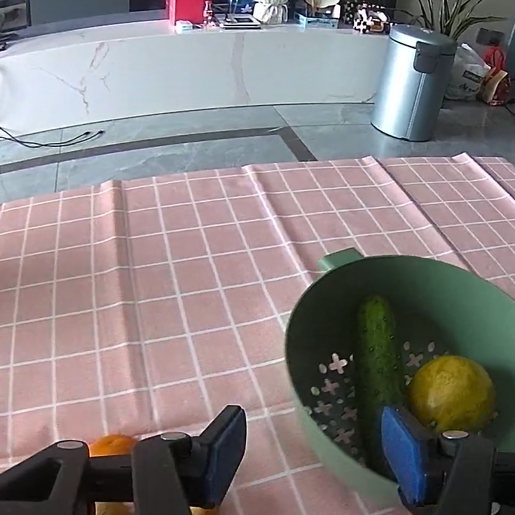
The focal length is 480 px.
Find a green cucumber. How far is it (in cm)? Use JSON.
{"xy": [376, 361], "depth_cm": 32.3}
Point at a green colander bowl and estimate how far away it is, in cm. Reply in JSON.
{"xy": [446, 309], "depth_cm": 37.3}
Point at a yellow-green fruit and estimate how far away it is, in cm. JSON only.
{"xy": [450, 395], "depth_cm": 30.0}
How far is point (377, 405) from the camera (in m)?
0.30
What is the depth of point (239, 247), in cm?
46.1
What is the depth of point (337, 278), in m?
0.34
